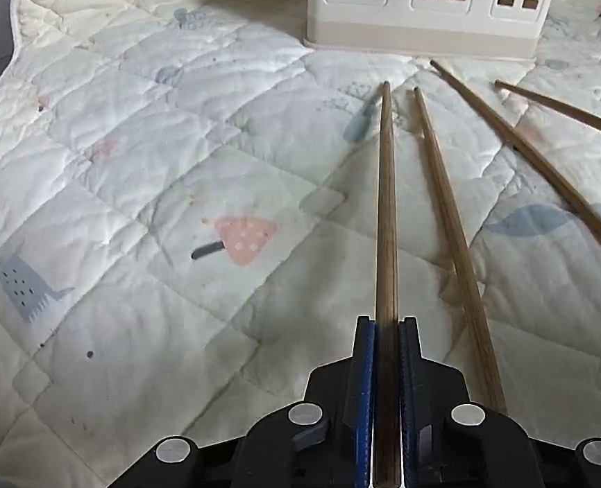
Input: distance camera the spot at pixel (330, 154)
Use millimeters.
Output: about 217 mm
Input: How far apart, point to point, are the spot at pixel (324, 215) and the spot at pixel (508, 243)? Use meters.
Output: about 0.084 m
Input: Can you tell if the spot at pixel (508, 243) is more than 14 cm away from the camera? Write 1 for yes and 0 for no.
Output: 1
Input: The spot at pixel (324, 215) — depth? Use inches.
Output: about 7.5 in
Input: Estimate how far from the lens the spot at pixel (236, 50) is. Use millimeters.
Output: about 297 mm
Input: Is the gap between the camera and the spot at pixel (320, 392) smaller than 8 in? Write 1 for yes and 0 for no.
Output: 1
